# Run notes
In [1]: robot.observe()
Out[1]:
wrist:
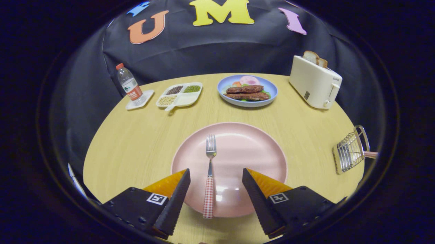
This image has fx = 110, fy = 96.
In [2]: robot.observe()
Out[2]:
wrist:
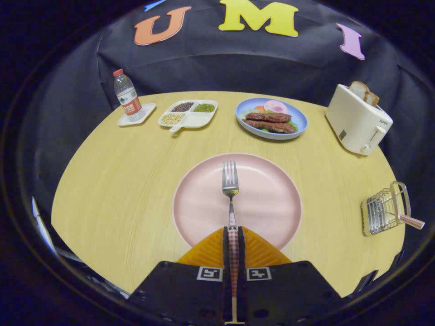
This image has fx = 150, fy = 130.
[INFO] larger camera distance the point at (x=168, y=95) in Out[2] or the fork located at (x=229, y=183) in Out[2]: The point at (x=168, y=95) in Out[2]
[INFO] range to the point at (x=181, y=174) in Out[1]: 125 millimetres
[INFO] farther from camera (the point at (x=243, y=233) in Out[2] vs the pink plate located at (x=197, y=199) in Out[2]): The pink plate located at (x=197, y=199) in Out[2]
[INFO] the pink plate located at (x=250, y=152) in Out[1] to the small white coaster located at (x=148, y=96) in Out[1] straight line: 481 millimetres
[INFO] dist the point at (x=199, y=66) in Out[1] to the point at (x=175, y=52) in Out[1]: 189 millimetres
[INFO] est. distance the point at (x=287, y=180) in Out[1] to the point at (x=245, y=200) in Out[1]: 92 millimetres
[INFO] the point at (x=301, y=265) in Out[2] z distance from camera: 54 millimetres
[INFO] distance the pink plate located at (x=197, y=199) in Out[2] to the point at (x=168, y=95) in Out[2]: 591 millimetres
